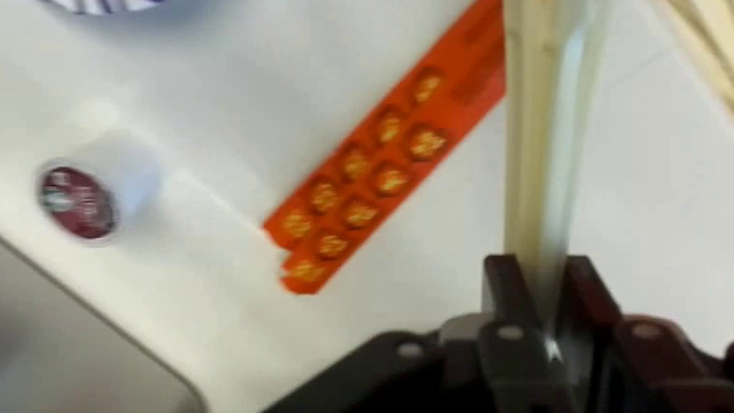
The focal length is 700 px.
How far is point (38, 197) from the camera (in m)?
0.342
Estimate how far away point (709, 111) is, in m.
0.296
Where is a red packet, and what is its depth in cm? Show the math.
Location: (392, 156)
Edge pixels: (369, 113), (431, 172)
Size in pixels = √((431 − 369)² + (172 − 113)²) = 86 px
Physical size ≈ 4.1 cm
Depth = focal length × physical size / size in pixels = 700 × 4.1 / 86 = 33.4 cm
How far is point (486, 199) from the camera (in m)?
0.346
